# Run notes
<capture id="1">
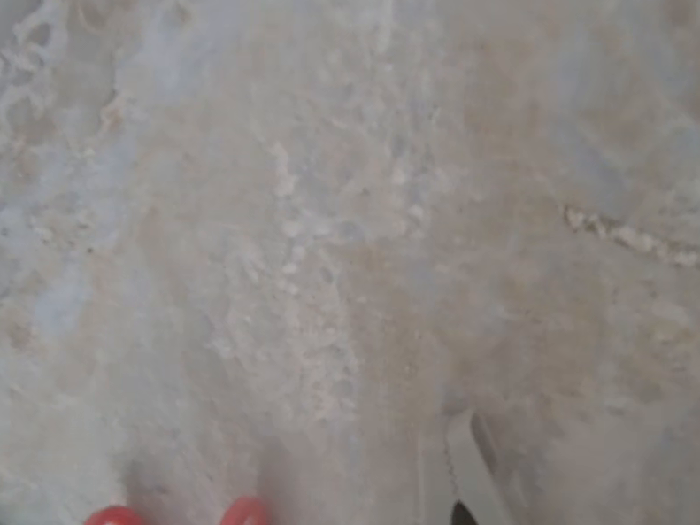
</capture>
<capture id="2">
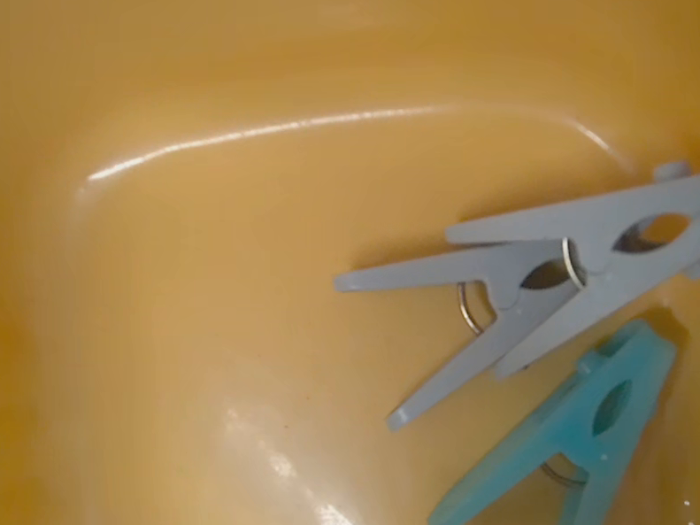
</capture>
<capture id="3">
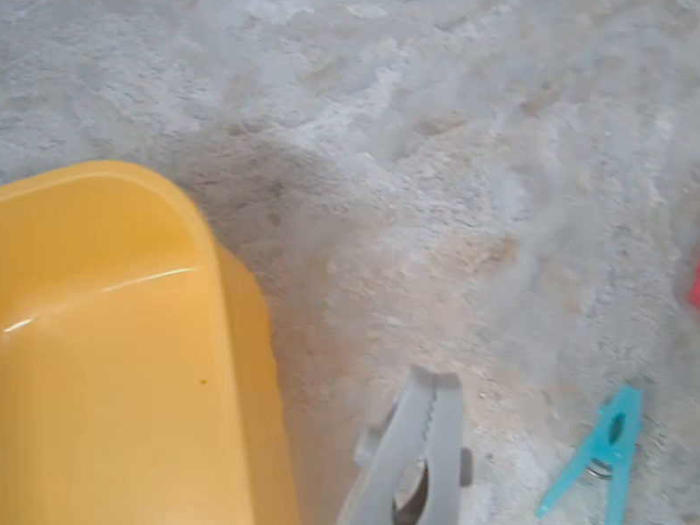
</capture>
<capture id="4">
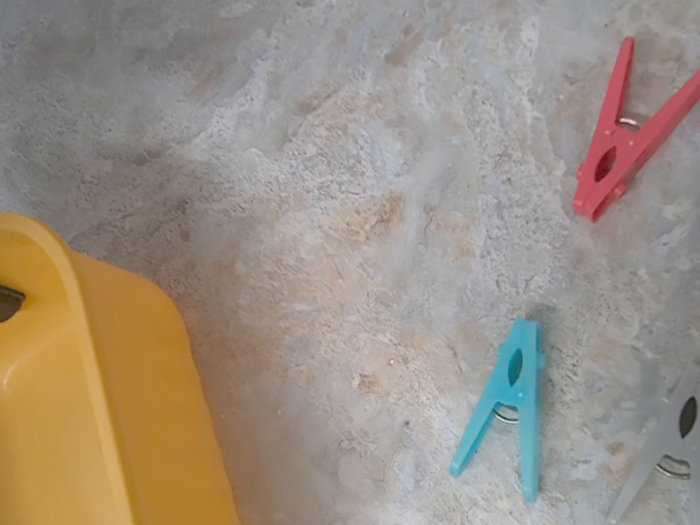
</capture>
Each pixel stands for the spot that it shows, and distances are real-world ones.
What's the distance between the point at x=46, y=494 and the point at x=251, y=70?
20.4cm
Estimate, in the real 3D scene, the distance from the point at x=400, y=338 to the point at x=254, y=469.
8.0cm
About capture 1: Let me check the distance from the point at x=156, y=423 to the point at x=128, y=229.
3.2cm
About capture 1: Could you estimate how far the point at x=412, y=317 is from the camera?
9.2cm
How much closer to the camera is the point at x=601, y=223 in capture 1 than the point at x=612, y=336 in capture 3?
13.4cm
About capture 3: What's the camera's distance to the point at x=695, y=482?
19.4cm
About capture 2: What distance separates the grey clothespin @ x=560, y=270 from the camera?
10.8cm
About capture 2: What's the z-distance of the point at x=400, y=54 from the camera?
11.1cm
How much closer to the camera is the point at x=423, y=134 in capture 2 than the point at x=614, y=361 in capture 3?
9.1cm
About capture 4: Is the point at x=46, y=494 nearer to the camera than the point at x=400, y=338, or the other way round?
the point at x=400, y=338
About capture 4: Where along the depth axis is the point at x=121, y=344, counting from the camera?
21.8cm
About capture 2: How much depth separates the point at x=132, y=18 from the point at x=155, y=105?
2.4cm
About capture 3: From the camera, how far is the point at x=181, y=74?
31.2cm
